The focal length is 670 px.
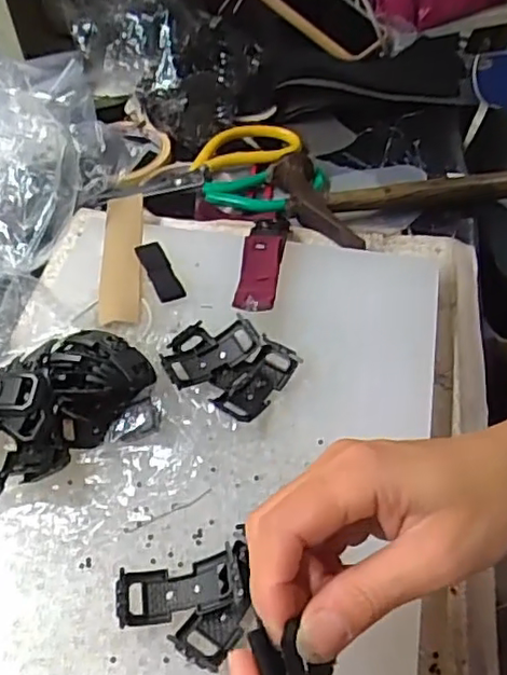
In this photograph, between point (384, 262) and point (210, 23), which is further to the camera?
point (210, 23)

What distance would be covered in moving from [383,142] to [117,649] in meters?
0.498

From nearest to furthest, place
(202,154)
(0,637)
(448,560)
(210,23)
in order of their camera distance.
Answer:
(448,560) → (0,637) → (202,154) → (210,23)

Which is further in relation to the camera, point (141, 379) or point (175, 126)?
point (175, 126)

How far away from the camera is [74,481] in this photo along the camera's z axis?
0.361 meters

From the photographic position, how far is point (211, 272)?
46.0 centimetres

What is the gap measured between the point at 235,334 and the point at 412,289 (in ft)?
0.449

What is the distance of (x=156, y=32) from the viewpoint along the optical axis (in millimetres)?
612

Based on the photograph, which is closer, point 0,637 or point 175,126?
point 0,637

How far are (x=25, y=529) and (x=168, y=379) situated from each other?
0.366ft

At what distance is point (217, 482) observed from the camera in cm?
35.9

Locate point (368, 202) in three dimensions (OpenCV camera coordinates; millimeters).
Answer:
(92, -109, 534)

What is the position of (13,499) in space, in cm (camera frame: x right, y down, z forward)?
(-12.9, 8.7, 35.8)

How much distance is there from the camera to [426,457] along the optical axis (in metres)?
0.245

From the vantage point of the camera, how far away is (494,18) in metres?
0.757

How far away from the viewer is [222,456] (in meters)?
0.368

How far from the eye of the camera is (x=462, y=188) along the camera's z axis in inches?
21.76

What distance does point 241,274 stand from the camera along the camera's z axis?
44.8cm

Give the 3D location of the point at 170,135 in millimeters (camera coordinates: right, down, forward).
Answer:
(-78, -191, 630)

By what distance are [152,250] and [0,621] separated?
0.827 ft

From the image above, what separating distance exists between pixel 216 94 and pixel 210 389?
348mm

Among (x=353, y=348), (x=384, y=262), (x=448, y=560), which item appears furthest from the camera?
(x=384, y=262)

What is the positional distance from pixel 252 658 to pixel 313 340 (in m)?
0.231
